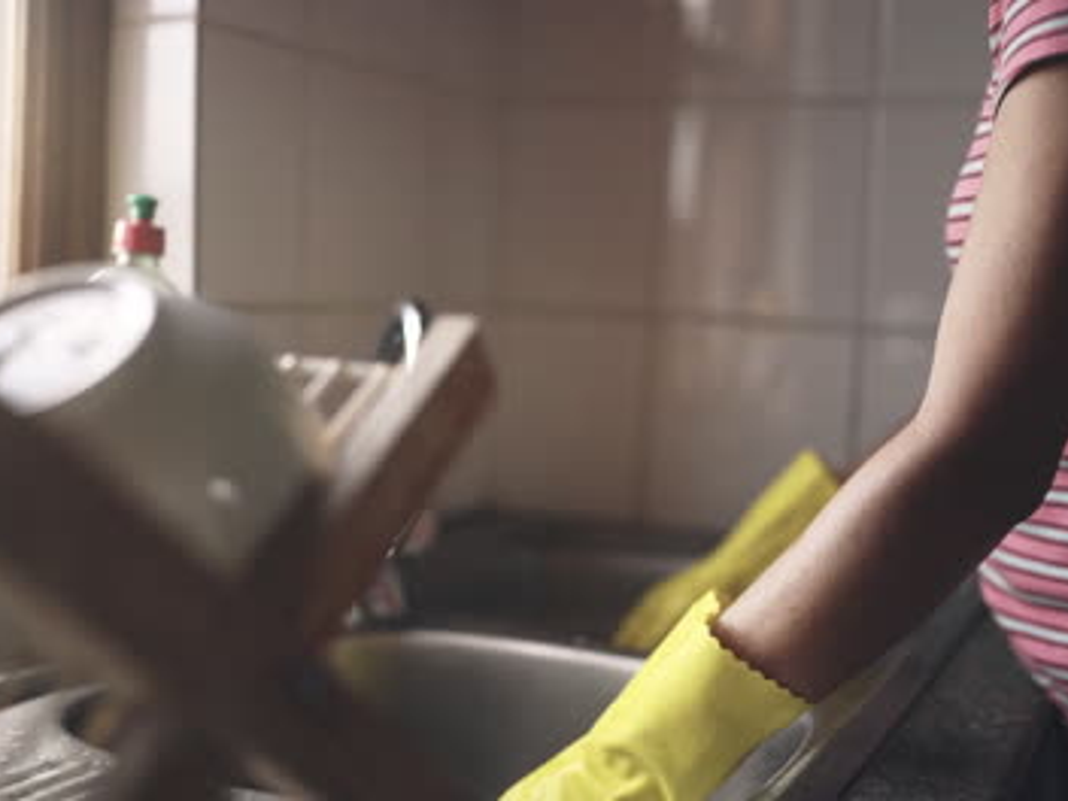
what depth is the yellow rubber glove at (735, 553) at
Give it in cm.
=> 145.9 centimeters
